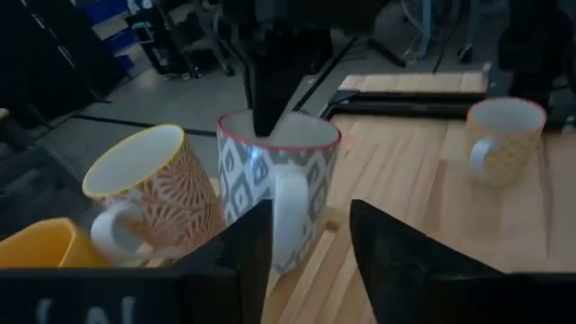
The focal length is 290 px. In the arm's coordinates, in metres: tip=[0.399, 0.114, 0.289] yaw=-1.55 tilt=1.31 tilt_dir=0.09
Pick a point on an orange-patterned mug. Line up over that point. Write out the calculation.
Orange-patterned mug: at (148, 184)
Where the gripper would land: below the image
Error right in the image ≈ -0.119 m
Error up in the image ≈ 0.079 m
Image right, in the arm's axes = (cos(yaw), sin(yaw)) = (cos(-1.55), sin(-1.55)) = (0.021, -1.000)
Image up, in the arm's axes = (-sin(yaw), cos(yaw)) = (1.000, 0.021)
Move = error right · image right + error up · image up = -0.119 · (0.021, -1.000) + 0.079 · (1.000, 0.021) = (0.077, 0.121) m
Goal = tip + move = (0.399, 0.114) + (0.077, 0.121) = (0.476, 0.235) m
Length of the move = √(0.077² + 0.121²) = 0.143 m
Already lined up (within 0.02 m)? 0.143 ≥ 0.02, so no
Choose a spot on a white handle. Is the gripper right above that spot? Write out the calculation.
White handle: at (290, 211)
Where the gripper would land: below the image
Error right in the image ≈ -0.017 m
Error up in the image ≈ 0.030 m
Image right, in the arm's axes = (cos(yaw), sin(yaw)) = (cos(-1.55), sin(-1.55)) = (0.021, -1.000)
Image up, in the arm's axes = (-sin(yaw), cos(yaw)) = (1.000, 0.021)
Move = error right · image right + error up · image up = -0.017 · (0.021, -1.000) + 0.030 · (1.000, 0.021) = (0.030, 0.018) m
Goal = tip + move = (0.399, 0.114) + (0.030, 0.018) = (0.429, 0.132) m
Length of the move = √(0.030² + 0.018²) = 0.035 m
Lined up (within 0.02 m)? 0.035 ≥ 0.02, so no
